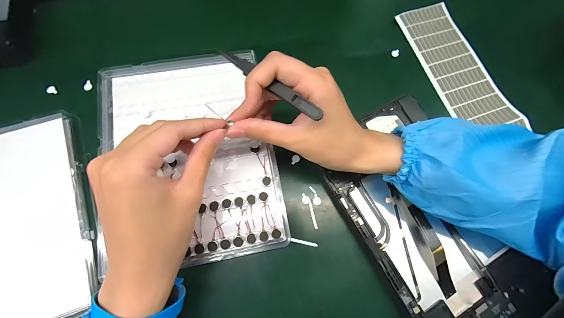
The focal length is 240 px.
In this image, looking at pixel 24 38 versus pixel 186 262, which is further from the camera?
pixel 24 38

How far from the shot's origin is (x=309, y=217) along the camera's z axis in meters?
0.271

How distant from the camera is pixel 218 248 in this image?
227 mm

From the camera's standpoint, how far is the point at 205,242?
0.228 m

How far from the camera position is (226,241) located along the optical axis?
0.228 meters

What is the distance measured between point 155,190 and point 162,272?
57 millimetres

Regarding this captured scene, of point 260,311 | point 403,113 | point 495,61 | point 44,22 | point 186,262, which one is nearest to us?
point 186,262

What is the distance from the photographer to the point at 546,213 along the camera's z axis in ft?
0.764

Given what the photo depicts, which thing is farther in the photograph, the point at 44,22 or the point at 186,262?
the point at 44,22

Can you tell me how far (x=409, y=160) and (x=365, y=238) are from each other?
0.092m

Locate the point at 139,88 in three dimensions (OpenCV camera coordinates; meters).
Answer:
(-0.155, -0.077, 0.266)

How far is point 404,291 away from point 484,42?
1.080 metres

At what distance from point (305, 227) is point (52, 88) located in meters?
0.343

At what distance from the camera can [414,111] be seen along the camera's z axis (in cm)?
29.6

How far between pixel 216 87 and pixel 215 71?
1.9cm

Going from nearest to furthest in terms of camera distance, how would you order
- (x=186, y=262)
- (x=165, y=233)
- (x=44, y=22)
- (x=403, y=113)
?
(x=165, y=233) < (x=186, y=262) < (x=403, y=113) < (x=44, y=22)

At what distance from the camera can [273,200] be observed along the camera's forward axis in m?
0.242

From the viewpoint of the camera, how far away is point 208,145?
19.5cm

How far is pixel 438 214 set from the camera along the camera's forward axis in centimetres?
23.6

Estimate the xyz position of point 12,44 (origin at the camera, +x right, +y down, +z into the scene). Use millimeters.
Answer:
(-323, -136, 292)

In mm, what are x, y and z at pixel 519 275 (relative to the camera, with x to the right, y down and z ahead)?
(240, 117, 247)

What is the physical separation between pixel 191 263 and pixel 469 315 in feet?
0.893
